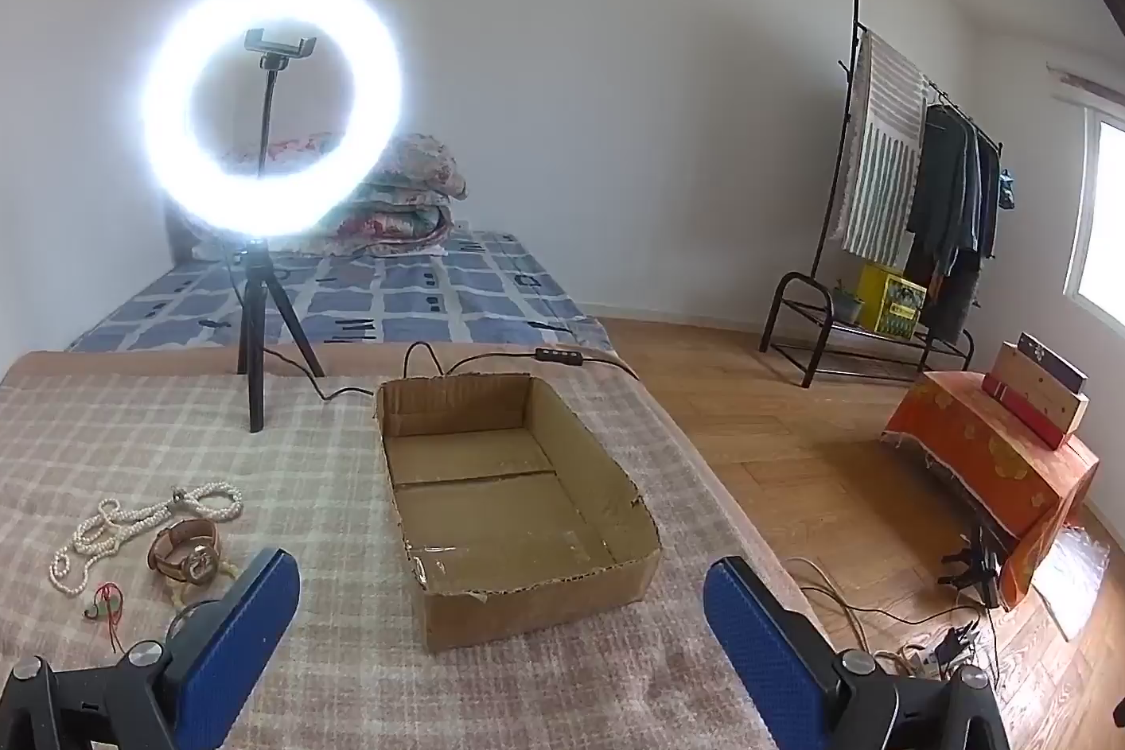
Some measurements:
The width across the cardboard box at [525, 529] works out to 18.6 centimeters.
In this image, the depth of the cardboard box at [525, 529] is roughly 39.2 centimeters.
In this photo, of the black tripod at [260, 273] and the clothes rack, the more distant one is the clothes rack.
